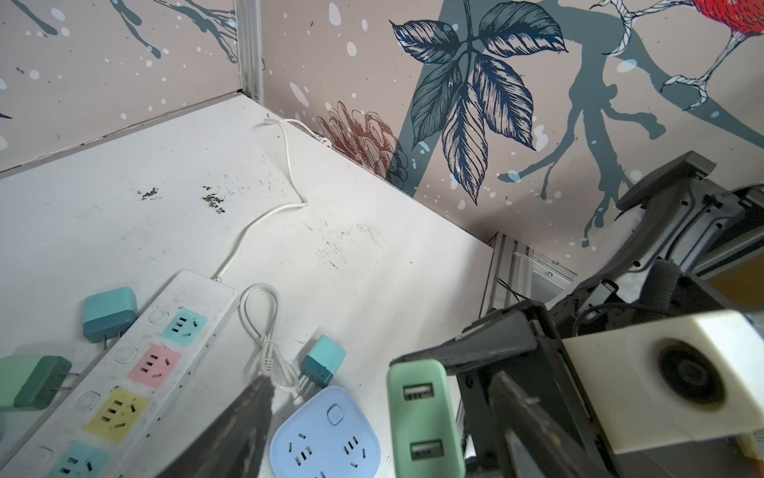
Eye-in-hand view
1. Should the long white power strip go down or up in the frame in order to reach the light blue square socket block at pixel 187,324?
up
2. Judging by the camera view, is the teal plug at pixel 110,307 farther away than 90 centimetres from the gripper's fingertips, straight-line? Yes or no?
no
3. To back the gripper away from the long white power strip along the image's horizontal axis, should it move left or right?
right
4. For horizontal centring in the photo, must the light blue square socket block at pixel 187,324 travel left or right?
right
